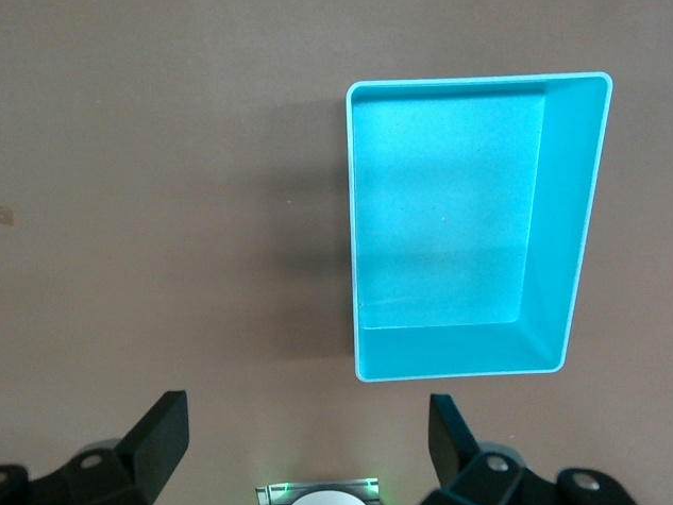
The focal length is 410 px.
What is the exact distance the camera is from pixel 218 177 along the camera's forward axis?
1.595ft

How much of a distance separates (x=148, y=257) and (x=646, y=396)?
0.740 metres

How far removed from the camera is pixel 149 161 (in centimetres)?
47.9

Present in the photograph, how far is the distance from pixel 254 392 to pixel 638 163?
0.583m

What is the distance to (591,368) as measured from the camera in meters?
0.588

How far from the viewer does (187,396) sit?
1.944ft

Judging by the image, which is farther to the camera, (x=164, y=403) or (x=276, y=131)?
(x=276, y=131)

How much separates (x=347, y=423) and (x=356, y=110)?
1.458 ft

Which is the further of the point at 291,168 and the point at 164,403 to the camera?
the point at 291,168

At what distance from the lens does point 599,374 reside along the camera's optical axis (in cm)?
59.3

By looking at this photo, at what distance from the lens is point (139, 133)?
46.8cm

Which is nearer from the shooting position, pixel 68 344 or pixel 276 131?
pixel 276 131

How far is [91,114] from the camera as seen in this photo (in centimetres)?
46.0

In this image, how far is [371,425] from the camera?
2.023 ft

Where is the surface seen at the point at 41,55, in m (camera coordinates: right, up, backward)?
(-0.315, 0.210, -0.440)

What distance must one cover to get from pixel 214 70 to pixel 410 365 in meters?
0.399

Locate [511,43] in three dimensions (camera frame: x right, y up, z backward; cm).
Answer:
(19.0, 22.7, -44.2)

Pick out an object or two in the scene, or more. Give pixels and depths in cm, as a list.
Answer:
- empty teal bin (566, 211): 43.8 cm
